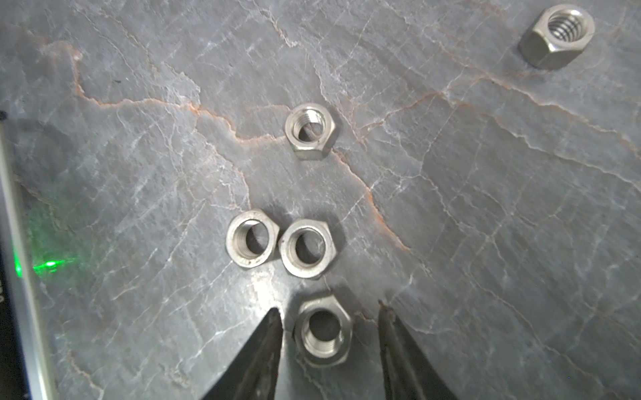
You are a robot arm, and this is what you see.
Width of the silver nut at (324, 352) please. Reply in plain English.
To grasp the silver nut at (324, 352), the gripper must open about 2.5 centimetres.
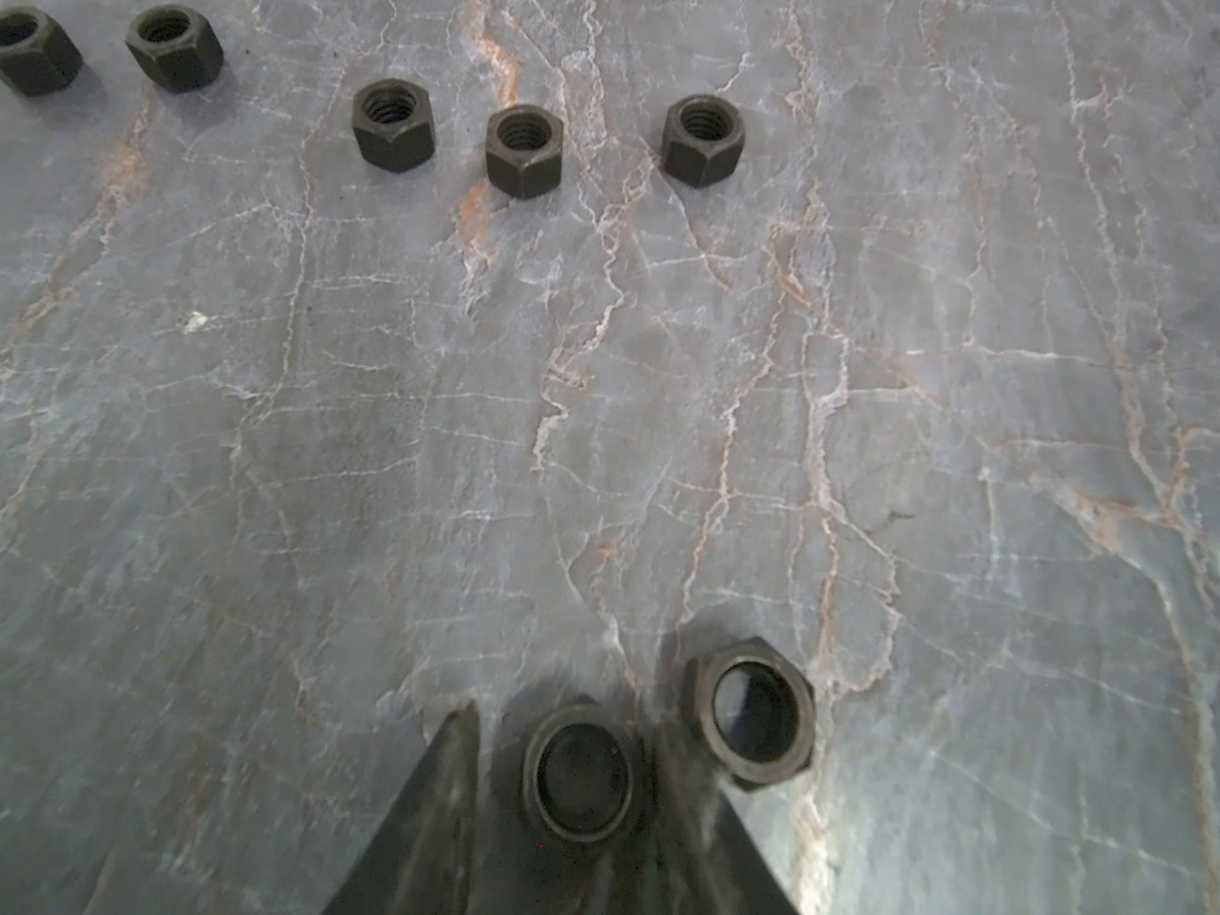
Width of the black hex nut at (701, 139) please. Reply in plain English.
To grasp the black hex nut at (701, 139), the gripper must open about 2.1 centimetres.
